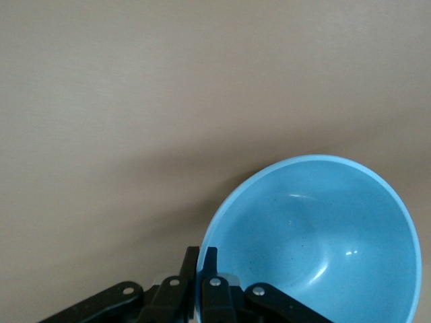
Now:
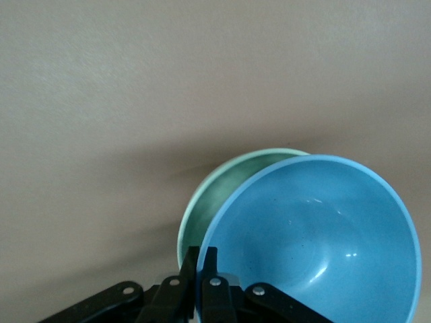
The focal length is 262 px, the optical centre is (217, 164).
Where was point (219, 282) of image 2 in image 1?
on the gripper
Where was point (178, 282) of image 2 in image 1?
on the gripper
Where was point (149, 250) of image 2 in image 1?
hidden
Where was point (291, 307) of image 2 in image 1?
on the gripper
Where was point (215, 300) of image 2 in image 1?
on the gripper
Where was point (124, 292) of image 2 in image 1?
on the gripper
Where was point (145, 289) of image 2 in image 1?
on the gripper
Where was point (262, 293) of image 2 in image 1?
on the gripper
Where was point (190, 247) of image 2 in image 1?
on the gripper
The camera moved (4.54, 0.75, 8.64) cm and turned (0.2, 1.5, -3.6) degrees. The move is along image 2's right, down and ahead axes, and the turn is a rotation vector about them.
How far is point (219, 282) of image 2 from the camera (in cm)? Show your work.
Match in image 1: it moves with the camera, so can't triangulate
Depth: about 11.7 cm
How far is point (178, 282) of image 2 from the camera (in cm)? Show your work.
Match in image 1: it moves with the camera, so can't triangulate
Depth: about 11.7 cm
